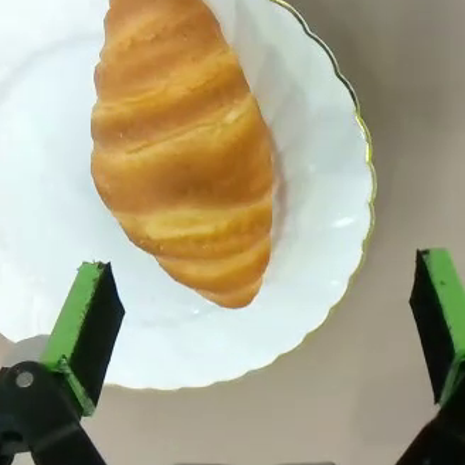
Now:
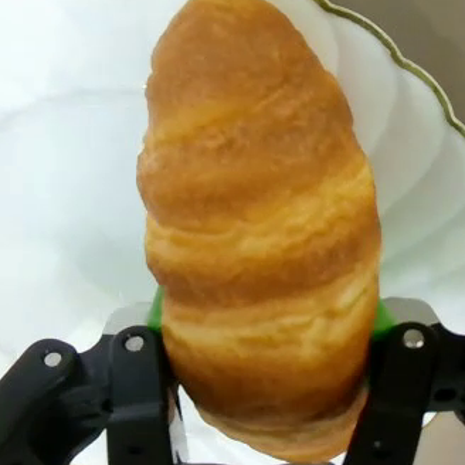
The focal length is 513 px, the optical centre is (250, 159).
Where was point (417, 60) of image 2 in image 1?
[291, 5]
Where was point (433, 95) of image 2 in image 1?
[296, 20]
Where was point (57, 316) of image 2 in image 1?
[56, 215]
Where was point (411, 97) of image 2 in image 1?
[282, 21]
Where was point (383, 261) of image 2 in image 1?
[282, 143]
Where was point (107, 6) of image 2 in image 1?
out of view
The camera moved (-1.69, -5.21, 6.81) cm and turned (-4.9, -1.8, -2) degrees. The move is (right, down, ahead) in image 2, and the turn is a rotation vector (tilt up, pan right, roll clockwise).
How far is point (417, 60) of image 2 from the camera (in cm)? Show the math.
Same point in image 1: (291, 5)
Lens distortion: too large to triangulate
Depth ~ 12.3 cm
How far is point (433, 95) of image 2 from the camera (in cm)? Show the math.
Same point in image 1: (296, 20)
Lens distortion: too large to triangulate
Depth ~ 11.3 cm
